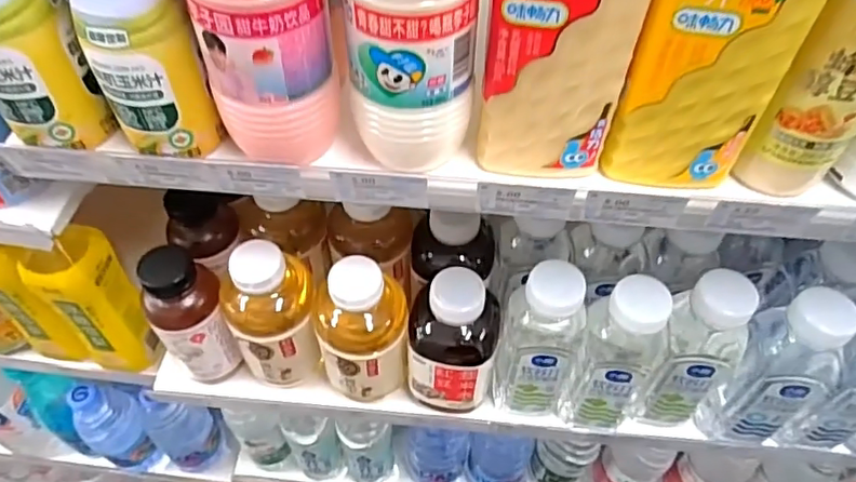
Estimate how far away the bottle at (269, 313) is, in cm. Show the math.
Edges: (264, 239), (276, 385)
True size: about 12.1 cm
Apparent size = sqrt((276 - 264)^2 + (385 - 239)^2) = 146 px
Focal length: about 600 px
Depth = focal length * true size / apparent size = 600 * 12.1 / 146 = 49.7 cm
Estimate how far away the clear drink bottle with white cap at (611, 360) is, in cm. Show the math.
Edges: (642, 273), (602, 429)
True size: about 12.3 cm
Apparent size = sqrt((642 - 602)^2 + (429 - 273)^2) = 161 px
Depth = focal length * true size / apparent size = 600 * 12.3 / 161 = 45.8 cm
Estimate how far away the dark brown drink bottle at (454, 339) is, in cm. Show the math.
Edges: (464, 267), (440, 409)
True size: about 11.5 cm
Apparent size = sqrt((464 - 440)^2 + (409 - 267)^2) = 144 px
Depth = focal length * true size / apparent size = 600 * 11.5 / 144 = 47.9 cm
